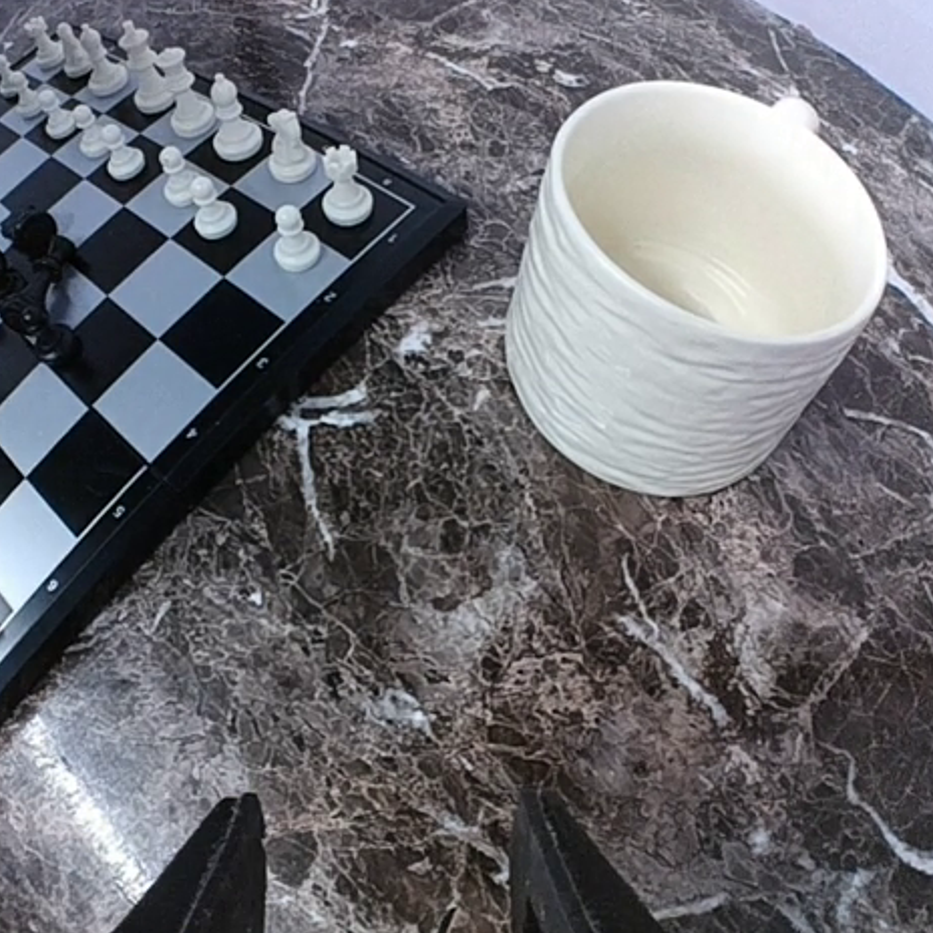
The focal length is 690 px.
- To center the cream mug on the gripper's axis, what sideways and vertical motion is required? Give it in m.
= right by 0.100; up by 0.059
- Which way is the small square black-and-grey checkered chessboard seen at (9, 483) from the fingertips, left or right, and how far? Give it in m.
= left by 0.127
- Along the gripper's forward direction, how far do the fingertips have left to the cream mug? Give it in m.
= 0.147
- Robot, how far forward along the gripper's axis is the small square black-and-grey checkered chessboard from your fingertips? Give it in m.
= 0.124
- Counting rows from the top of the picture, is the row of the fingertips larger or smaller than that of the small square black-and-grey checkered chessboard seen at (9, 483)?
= larger
